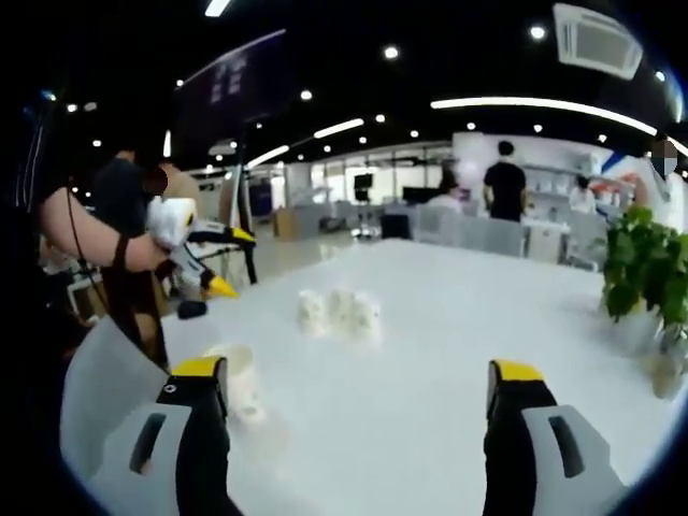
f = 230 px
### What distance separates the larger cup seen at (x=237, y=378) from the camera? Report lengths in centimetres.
20.2 cm.

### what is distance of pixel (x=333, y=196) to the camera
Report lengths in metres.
5.919 m.

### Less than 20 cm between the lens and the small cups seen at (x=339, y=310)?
Nope.

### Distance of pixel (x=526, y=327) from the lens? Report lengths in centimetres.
40.4 cm.

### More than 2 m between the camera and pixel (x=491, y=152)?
Yep.

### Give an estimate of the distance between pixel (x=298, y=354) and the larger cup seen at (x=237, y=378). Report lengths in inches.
7.8 in.

